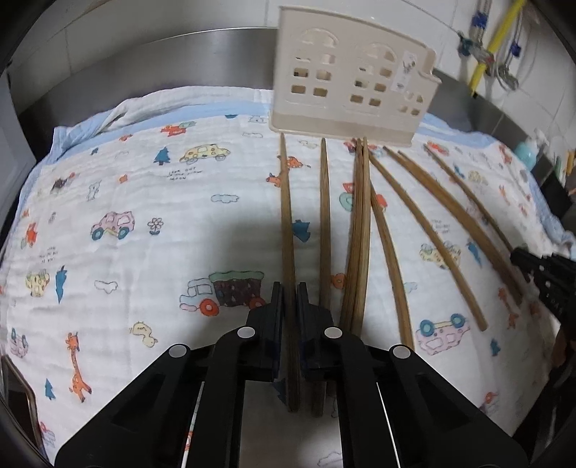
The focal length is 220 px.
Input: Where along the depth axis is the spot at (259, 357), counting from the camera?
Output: about 7.1 cm
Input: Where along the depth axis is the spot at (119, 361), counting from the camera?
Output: about 8.9 cm
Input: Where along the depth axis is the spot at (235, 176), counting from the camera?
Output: about 18.3 cm
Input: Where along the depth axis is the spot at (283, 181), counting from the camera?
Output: about 18.4 cm
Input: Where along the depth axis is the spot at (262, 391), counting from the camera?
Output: about 9.7 cm
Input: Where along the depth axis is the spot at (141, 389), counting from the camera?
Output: about 4.5 cm
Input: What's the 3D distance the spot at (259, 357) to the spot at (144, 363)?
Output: about 8.4 cm
